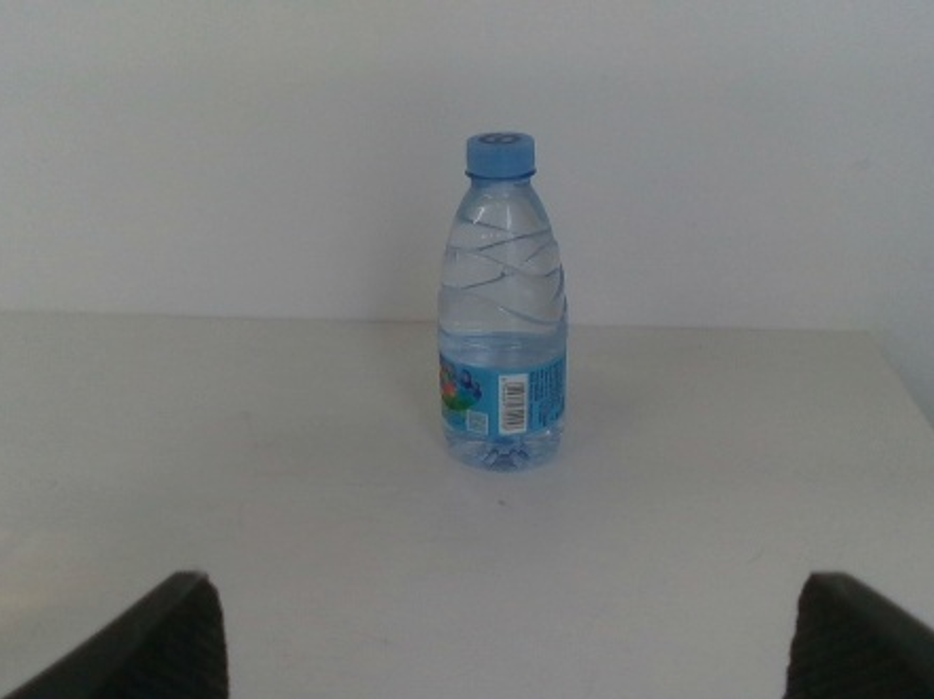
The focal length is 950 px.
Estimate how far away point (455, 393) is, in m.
0.480
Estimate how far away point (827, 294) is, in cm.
63.7
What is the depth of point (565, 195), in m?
0.621
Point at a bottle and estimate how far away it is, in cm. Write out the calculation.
Location: (499, 294)
Endpoints: (501, 134), (501, 469)
Span in the image = 469 - 134 = 335 px
Actual span ≈ 16.7 cm
Distance from the camera = focal length * actual span / span in the image = 950 * 16.7 / 335 = 47.4 cm
